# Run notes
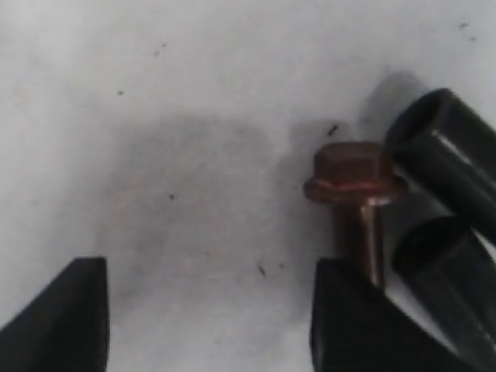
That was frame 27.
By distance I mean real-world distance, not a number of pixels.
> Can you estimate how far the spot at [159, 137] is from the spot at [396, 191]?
2.1 in.
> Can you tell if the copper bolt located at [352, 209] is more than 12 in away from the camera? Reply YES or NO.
NO.
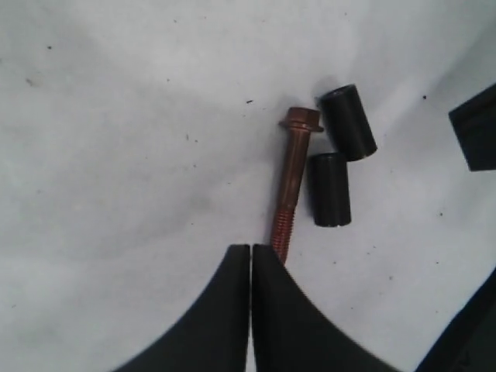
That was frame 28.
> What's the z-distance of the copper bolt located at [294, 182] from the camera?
6.9 in.
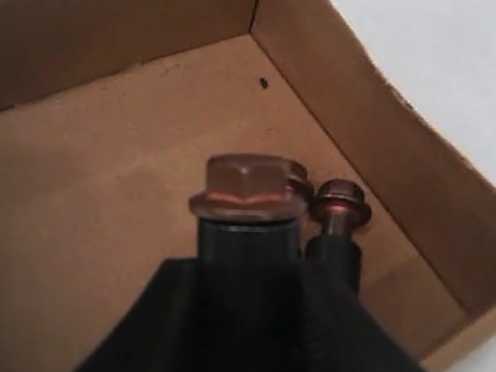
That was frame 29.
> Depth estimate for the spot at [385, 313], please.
8.4 in.
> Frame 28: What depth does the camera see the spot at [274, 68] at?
6.9 in.
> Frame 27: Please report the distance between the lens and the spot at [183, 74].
5.2 in.
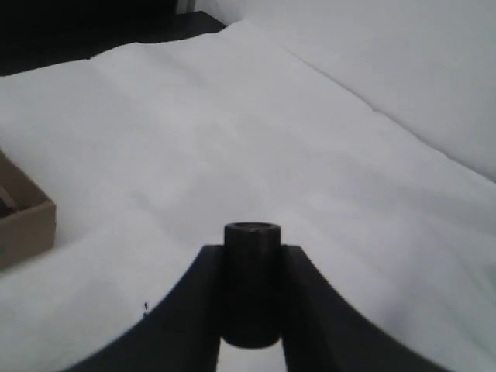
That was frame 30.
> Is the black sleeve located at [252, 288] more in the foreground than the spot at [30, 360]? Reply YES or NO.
YES.
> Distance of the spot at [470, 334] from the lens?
14.6 in.
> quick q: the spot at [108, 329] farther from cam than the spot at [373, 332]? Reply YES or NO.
YES.
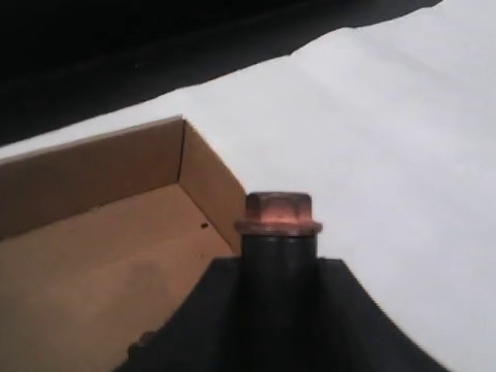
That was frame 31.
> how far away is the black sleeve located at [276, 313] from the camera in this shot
4.2 in.
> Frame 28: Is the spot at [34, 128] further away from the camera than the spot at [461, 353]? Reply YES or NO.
NO.
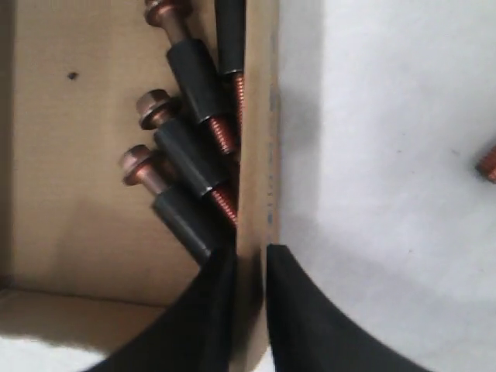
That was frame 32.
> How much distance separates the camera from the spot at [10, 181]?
7.1 in.
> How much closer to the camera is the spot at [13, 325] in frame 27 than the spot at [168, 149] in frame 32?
2.1 in.
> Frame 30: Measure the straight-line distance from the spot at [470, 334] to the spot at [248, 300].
14.3 in.
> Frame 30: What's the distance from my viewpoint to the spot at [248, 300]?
4.2 in.
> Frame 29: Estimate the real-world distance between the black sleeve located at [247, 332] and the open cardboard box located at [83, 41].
5.8 in.
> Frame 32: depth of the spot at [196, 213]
5.6 in.
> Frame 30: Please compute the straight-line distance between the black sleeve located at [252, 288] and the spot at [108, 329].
8.2 in.
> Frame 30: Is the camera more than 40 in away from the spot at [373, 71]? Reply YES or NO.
NO.
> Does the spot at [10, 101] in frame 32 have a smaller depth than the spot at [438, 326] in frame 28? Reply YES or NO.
YES.
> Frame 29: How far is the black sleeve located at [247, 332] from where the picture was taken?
4.2 in.
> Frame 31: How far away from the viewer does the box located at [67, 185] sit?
11.2 in.
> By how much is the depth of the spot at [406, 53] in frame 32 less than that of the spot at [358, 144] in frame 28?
1.2 in.
